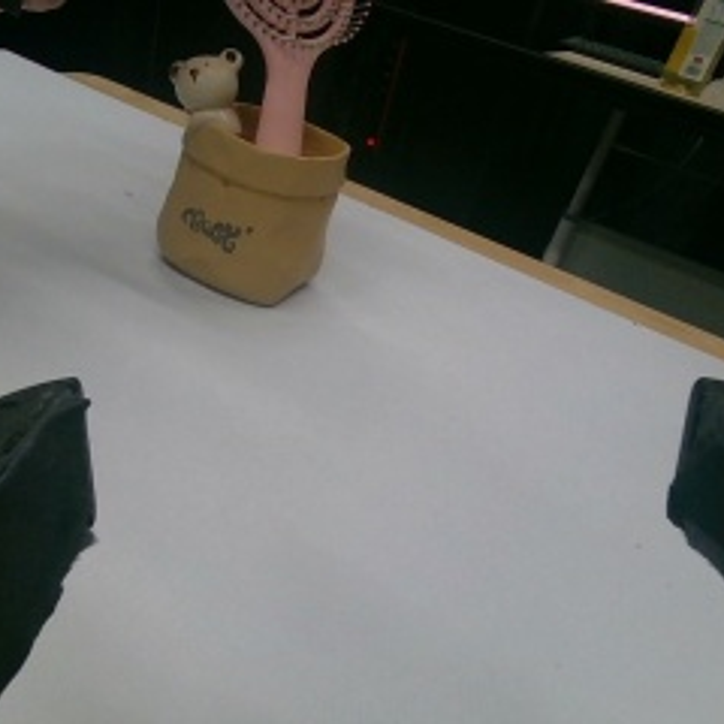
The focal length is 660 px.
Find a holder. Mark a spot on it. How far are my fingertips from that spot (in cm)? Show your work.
Where the fingertips would meet: pixel (379, 400), depth ~ 11.2 cm
Holder: pixel (251, 200), depth ~ 29.5 cm
Ahead = object depth - fingertip depth = 29.5 - 11.2 = 18.3 cm
Right of the fingertips ~ -4.3 cm
Down from the fingertips ~ -7.9 cm
Straight-line distance = sqrt(ahead**2 + right**2 + down**2) = sqrt(18.3**2 + (-4.3)**2 + (-7.9)**2) = 20.4 cm
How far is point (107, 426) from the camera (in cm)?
22.9
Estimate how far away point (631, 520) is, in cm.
25.4
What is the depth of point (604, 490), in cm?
26.6
